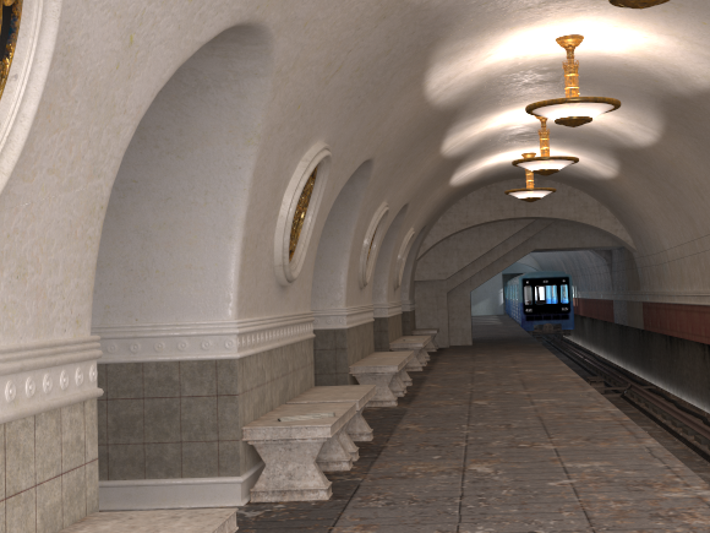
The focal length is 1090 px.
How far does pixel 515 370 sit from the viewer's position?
18402mm

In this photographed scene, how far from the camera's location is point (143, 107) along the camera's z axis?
486 centimetres

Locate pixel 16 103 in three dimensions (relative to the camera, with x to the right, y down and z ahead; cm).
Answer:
(-108, -52, 355)

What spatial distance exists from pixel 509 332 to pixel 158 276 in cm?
2859

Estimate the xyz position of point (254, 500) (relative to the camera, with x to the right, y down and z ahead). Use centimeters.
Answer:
(-67, 157, 745)

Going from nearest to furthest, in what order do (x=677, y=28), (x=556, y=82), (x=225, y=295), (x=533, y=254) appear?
(x=225, y=295) → (x=677, y=28) → (x=556, y=82) → (x=533, y=254)

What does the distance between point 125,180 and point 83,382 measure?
117 inches

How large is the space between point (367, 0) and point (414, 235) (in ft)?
49.9

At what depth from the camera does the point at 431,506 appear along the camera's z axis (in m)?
6.99

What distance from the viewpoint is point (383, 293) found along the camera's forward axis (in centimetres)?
1935

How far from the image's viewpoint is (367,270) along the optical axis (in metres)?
15.3

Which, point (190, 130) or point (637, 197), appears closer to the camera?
point (190, 130)

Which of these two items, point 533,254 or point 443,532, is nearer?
point 443,532

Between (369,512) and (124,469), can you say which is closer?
(369,512)

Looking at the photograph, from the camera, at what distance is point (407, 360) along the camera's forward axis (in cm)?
1504

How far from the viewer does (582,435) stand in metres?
9.96

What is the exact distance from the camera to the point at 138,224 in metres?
7.44

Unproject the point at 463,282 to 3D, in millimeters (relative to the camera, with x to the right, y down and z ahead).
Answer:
(2820, 412, 28153)

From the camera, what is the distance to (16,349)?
3.92 meters

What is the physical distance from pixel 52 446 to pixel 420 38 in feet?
19.2

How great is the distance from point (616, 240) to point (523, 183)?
12.3 ft

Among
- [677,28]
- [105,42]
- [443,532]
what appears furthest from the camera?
[677,28]

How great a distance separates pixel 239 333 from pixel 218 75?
1.80 metres
